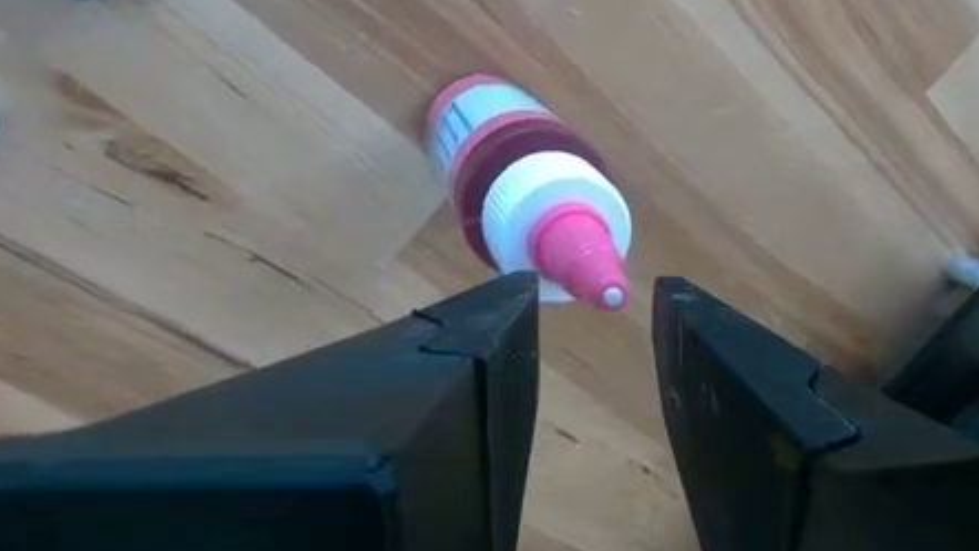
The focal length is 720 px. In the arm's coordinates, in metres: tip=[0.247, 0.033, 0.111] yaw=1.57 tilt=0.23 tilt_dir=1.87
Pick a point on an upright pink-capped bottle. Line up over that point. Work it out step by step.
Upright pink-capped bottle: at (523, 191)
Going straight down, the gripper lands at: (588, 274)
Error right in the image: about -0.007 m
Error up in the image: about 0.009 m
Image right, in the arm's axes = (cos(yaw), sin(yaw)) = (cos(1.57), sin(1.57)) = (0.001, 1.000)
Image up, in the arm's axes = (-sin(yaw), cos(yaw)) = (-1.000, 0.001)
Move = error right * image right + error up * image up = -0.007 * (0.001, 1.000) + 0.009 * (-1.000, 0.001) = (-0.009, -0.007) m
Goal = tip + move = (0.247, 0.033) + (-0.009, -0.007) = (0.238, 0.026) m
Length of the move = sqrt((-0.009)^2 + (-0.007)^2) = 0.011 m
Lined up already (within 0.02 m)? 0.011 < 0.02, so yes
